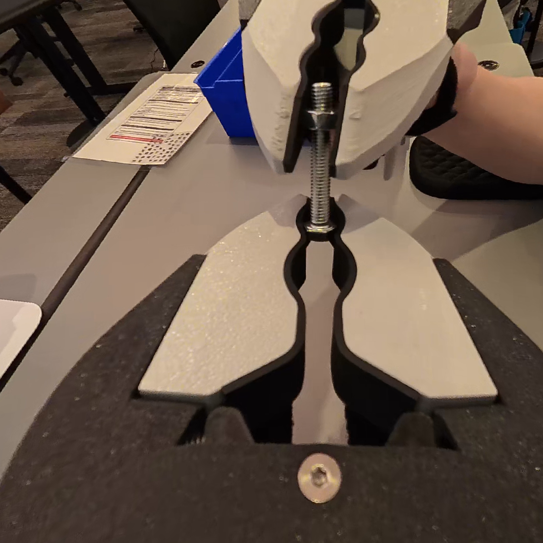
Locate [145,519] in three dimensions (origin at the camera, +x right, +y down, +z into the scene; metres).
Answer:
(-0.014, 0.029, 0.053)

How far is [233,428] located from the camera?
6.3cm

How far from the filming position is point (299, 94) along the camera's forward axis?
0.091m

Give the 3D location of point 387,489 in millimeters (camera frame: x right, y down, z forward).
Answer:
(16, 28, 51)

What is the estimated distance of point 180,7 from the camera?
1.131 m

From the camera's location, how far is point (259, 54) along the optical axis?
0.101 m

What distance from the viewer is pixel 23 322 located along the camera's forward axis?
46.5 centimetres

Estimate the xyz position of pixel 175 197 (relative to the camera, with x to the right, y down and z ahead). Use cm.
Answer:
(-12.8, -11.1, 53.1)

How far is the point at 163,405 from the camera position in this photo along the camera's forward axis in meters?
0.069

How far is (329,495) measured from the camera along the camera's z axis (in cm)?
5.4

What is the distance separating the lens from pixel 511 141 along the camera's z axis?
0.271 meters

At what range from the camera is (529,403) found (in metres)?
0.061

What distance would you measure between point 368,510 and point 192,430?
0.030 meters
